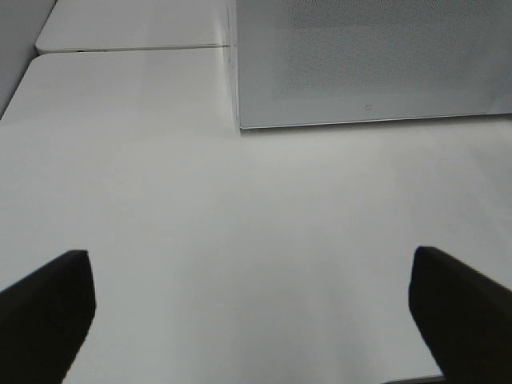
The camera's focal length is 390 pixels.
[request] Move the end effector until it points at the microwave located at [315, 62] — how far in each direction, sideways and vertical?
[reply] right 7.1 cm, up 3.4 cm
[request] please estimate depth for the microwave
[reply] around 43.0 cm
